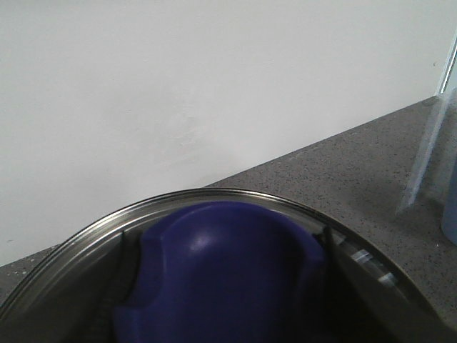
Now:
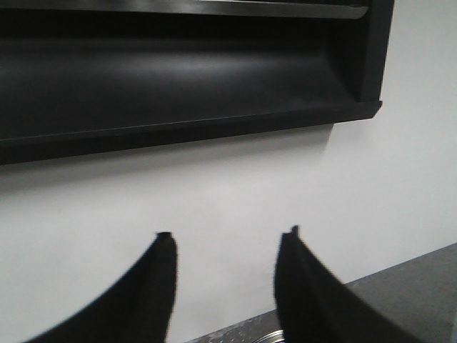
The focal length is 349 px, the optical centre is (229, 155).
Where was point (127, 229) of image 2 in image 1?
out of view
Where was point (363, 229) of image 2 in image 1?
[312, 84]
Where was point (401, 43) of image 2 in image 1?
out of view
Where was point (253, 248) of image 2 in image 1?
[162, 109]
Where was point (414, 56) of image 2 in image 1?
out of view
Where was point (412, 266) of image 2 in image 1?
[366, 130]
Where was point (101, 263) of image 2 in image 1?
out of view
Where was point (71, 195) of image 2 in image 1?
out of view
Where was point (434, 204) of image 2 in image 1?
[399, 54]
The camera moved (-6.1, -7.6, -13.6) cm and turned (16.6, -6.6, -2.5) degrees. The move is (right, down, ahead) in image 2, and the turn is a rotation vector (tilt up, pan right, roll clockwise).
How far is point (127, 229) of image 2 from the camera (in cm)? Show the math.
Same point in image 1: out of view, so can't triangulate
Estimated depth ≈ 41.1 cm
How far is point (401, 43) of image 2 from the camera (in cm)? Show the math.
Same point in image 1: out of view, so can't triangulate
Estimated depth ≈ 50.9 cm
